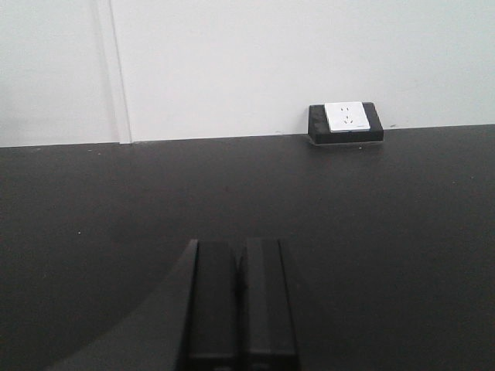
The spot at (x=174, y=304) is 18.8 cm above the table.
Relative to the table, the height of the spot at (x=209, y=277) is 18.6 cm.
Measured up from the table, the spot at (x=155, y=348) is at 19.1 cm.
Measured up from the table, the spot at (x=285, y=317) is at 18.6 cm.
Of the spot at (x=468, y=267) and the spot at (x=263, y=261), the spot at (x=263, y=261) is higher.
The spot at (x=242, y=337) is 18.6 cm above the table.
